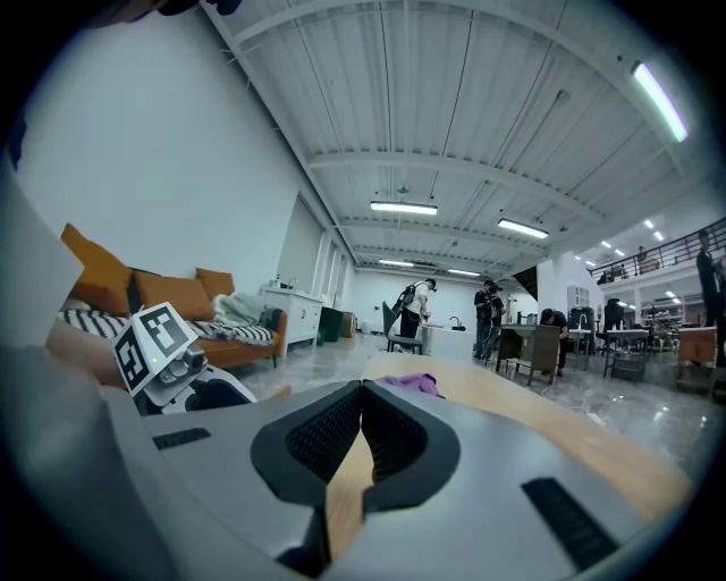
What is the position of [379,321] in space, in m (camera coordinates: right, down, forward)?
(0.458, 0.735, 4.801)

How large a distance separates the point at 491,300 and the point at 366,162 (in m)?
3.205

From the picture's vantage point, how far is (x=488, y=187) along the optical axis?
7.000 feet

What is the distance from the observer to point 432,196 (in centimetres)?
272.0

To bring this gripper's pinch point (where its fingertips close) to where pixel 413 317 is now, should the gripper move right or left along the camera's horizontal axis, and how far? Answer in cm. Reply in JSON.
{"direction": "right", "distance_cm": 88.7}

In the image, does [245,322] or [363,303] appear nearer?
[245,322]

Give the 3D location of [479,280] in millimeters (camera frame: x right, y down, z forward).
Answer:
(3494, -452, 4583)

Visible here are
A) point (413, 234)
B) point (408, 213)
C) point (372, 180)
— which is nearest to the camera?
point (372, 180)

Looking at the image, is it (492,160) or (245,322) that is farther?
(492,160)

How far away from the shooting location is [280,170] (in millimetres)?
1900

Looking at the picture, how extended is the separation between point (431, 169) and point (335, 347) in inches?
129.89

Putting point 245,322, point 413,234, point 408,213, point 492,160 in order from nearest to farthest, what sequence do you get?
point 245,322, point 492,160, point 408,213, point 413,234

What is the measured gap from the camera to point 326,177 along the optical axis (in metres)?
2.638

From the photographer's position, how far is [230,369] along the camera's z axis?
117.4 centimetres

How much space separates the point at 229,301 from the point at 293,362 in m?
0.948

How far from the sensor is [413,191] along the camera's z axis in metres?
2.680

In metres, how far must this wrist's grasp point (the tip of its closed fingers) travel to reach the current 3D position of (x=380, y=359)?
0.608

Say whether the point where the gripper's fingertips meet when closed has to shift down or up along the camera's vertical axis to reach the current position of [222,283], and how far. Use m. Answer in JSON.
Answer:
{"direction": "up", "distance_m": 0.168}

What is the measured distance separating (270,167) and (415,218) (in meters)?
2.959

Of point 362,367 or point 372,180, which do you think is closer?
point 362,367

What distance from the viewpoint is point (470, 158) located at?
68.39 inches

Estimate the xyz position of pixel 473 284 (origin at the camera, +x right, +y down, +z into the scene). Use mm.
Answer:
(3283, -345, 4586)

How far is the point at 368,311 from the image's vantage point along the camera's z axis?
16.115 feet

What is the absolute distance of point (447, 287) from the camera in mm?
4729

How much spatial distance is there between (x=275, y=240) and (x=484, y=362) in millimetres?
4082

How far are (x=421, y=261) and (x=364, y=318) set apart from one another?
2.339 metres

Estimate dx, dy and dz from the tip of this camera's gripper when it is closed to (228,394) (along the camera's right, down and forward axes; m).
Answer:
(-0.173, 0.079, 0.069)
